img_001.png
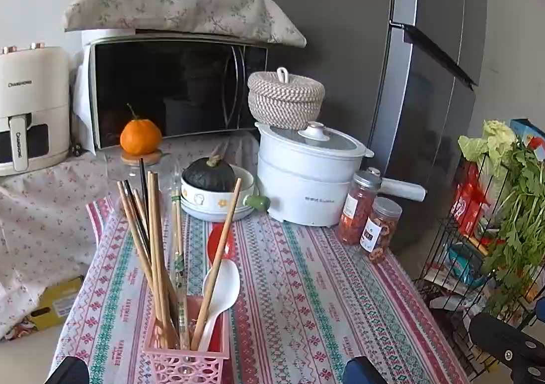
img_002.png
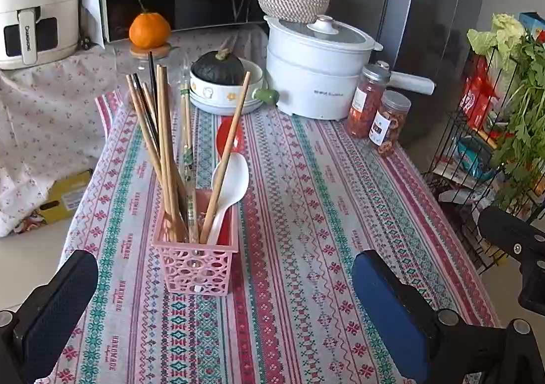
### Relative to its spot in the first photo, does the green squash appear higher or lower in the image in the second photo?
higher

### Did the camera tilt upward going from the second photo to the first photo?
yes

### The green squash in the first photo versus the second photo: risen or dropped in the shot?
dropped

